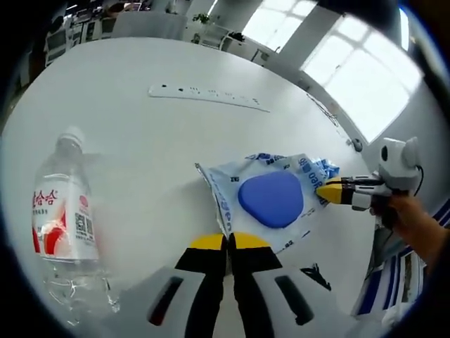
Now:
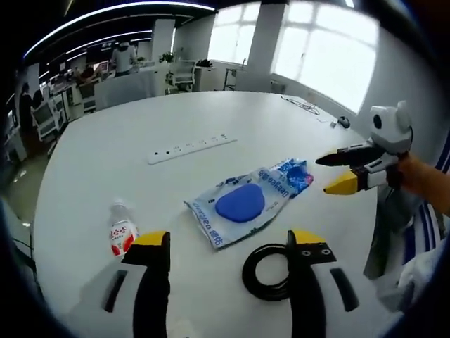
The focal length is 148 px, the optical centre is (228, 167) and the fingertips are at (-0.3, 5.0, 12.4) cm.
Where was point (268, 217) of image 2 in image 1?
[305, 229]
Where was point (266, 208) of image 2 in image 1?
[302, 213]
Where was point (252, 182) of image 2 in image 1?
[289, 170]
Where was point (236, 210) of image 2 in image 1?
[268, 206]
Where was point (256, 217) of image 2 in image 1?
[290, 224]
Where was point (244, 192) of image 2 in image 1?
[279, 181]
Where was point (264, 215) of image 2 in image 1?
[298, 224]
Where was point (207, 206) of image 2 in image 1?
[229, 187]
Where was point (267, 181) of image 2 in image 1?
[308, 175]
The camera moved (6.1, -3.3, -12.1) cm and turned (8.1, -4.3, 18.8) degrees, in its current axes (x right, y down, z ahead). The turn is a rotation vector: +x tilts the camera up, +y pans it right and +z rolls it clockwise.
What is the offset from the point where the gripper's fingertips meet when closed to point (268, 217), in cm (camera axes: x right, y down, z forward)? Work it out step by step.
Match in image 1: (305, 229)
Lens distortion: too large to triangulate
Estimated depth: about 27.0 cm
Right of the camera: about 7.8 cm
Down from the camera: about 9.6 cm
Offset = (right, down, depth) - fingertips = (7.8, 9.6, 27.0) - (-0.3, 5.0, 12.4) = (8.1, 4.6, 14.6) cm
If I closed now, would that point be between the fingertips? no
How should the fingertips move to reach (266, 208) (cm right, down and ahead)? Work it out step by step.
Match in image 1: (302, 213)
Lens distortion: too large to triangulate
Estimated depth: about 29.2 cm
Right of the camera: about 7.7 cm
Down from the camera: about 8.3 cm
Offset = (right, down, depth) - fingertips = (7.7, 8.3, 29.2) - (-0.3, 5.0, 12.4) = (8.0, 3.3, 16.8) cm
If I closed now, would that point be between the fingertips? no
